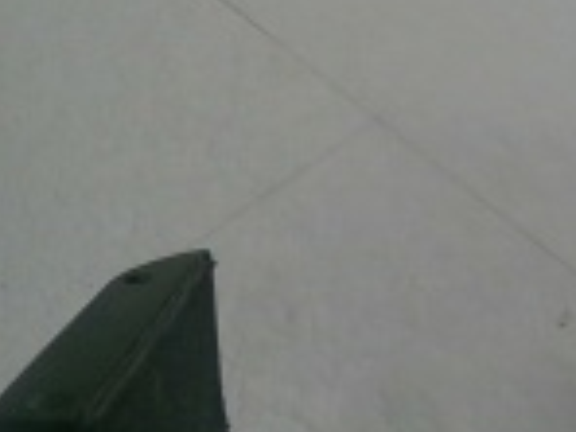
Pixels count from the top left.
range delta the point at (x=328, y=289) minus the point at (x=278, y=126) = -0.9 inches
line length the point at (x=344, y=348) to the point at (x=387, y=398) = 0.4 inches
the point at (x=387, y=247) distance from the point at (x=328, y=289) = 0.5 inches
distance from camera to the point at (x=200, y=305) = 3.7 inches
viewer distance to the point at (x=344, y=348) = 5.1 inches
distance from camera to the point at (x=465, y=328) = 5.1 inches
